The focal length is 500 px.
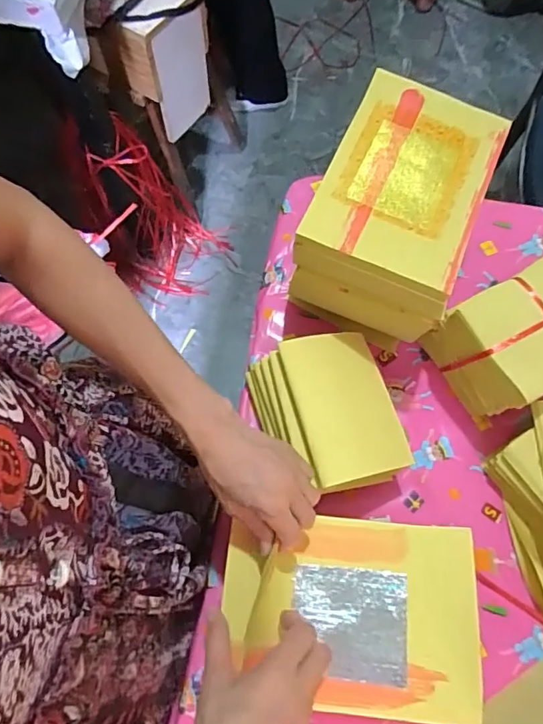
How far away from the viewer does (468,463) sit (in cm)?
61.3

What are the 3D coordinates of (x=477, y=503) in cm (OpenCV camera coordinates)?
(24.2, 16.5, 59.5)

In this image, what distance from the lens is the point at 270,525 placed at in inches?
16.94

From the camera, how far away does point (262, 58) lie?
62.84 inches

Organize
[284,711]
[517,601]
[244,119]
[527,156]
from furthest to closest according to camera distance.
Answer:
[244,119] → [527,156] → [517,601] → [284,711]

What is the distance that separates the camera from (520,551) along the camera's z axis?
22.96 inches

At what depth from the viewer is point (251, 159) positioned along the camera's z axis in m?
1.66

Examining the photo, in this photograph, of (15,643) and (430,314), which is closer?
(15,643)

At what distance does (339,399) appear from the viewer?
0.55 m

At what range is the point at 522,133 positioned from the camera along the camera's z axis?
133.4 cm

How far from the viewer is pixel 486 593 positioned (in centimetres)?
56.8

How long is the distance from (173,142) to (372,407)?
1013 mm

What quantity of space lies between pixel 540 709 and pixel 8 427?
0.59 m

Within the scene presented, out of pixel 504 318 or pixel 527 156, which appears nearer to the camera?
pixel 504 318

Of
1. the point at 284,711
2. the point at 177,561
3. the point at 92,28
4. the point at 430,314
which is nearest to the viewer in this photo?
the point at 284,711

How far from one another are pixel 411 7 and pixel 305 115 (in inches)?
23.34

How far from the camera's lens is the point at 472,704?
0.45 metres

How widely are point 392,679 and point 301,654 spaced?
0.379 feet

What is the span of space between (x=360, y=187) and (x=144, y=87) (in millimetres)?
863

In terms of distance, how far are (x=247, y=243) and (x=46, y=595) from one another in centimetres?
139.5

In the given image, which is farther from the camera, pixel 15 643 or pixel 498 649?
pixel 498 649

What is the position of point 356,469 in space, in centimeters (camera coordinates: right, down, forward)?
(8.7, 10.9, 52.3)

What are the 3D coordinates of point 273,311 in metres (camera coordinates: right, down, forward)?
(0.003, -0.069, 0.677)
